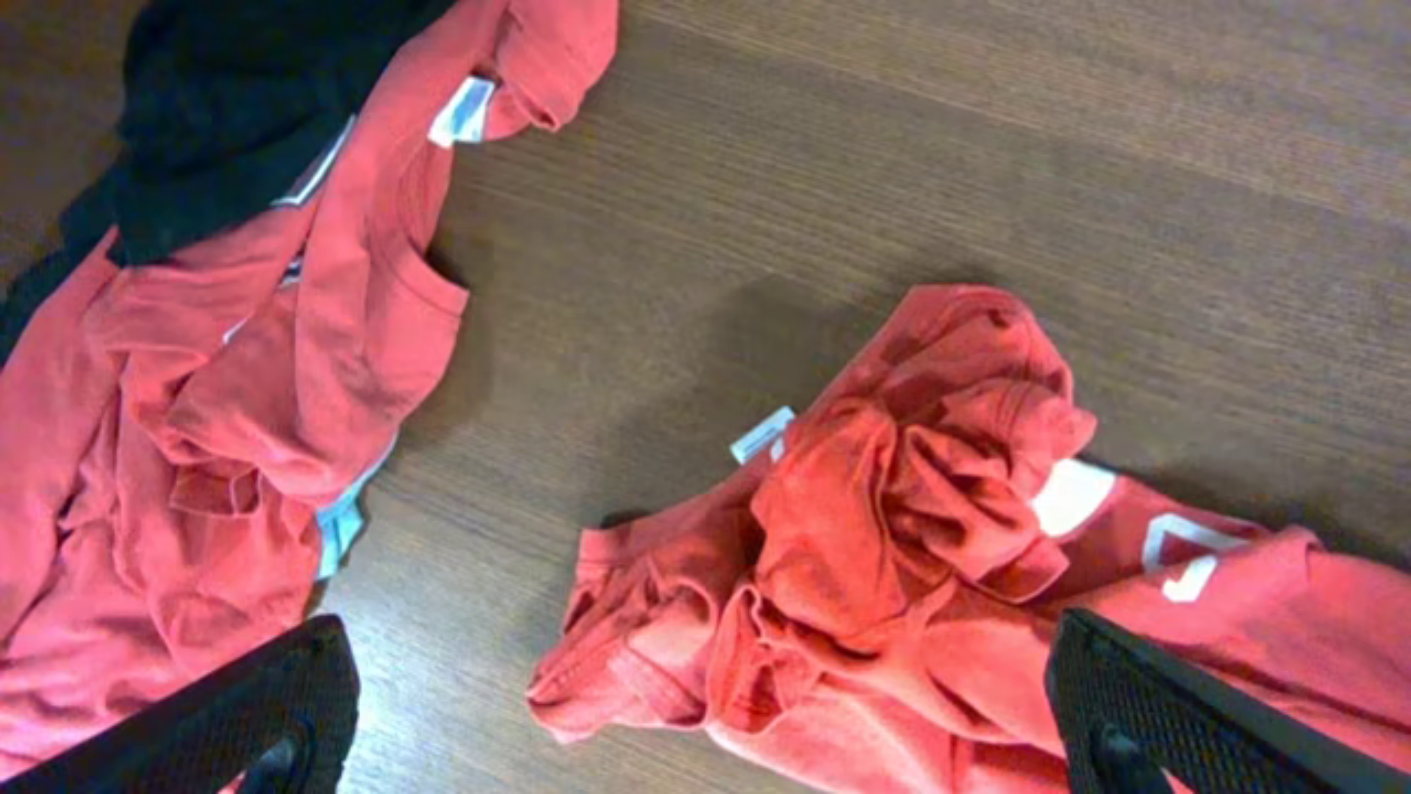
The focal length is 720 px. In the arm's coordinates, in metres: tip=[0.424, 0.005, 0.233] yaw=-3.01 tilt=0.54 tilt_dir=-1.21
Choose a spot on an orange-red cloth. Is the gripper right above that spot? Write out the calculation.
Orange-red cloth: pixel (810, 618)
Spot straight below the gripper: (766, 525)
Error right in the picture ≈ 0.016 m
Error up in the picture ≈ -0.032 m
Picture right, in the arm's axes = (cos(yaw), sin(yaw)) = (cos(-3.01), sin(-3.01)) = (-0.991, -0.131)
Picture up, in the arm's axes = (-sin(yaw), cos(yaw)) = (0.131, -0.991)
Move = error right × picture right + error up × picture up = 0.016 × (-0.991, -0.131) + (-0.032) × (0.131, -0.991) = (-0.020, 0.030) m
New position = tip + move = (0.424, 0.005) + (-0.020, 0.030) = (0.404, 0.035) m
Length of the move = √((-0.020)² + 0.030²) = 0.036 m
Lined up (within 0.02 m)? 0.036 ≥ 0.02, so no
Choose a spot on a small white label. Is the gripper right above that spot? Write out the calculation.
Small white label: pixel (457, 124)
Spot straight below the gripper: (766, 525)
Error right in the picture ≈ -0.158 m
Error up in the picture ≈ 0.186 m
Picture right, in the arm's axes = (cos(yaw), sin(yaw)) = (cos(-3.01), sin(-3.01)) = (-0.991, -0.131)
Picture up, in the arm's axes = (-sin(yaw), cos(yaw)) = (0.131, -0.991)
Move = error right × picture right + error up × picture up = -0.158 × (-0.991, -0.131) + 0.186 × (0.131, -0.991) = (0.181, -0.164) m
New position = tip + move = (0.424, 0.005) + (0.181, -0.164) = (0.605, -0.159) m
Length of the move = √(0.181² + (-0.164)²) = 0.244 m
Lined up (within 0.02 m)? 0.244 ≥ 0.02, so no
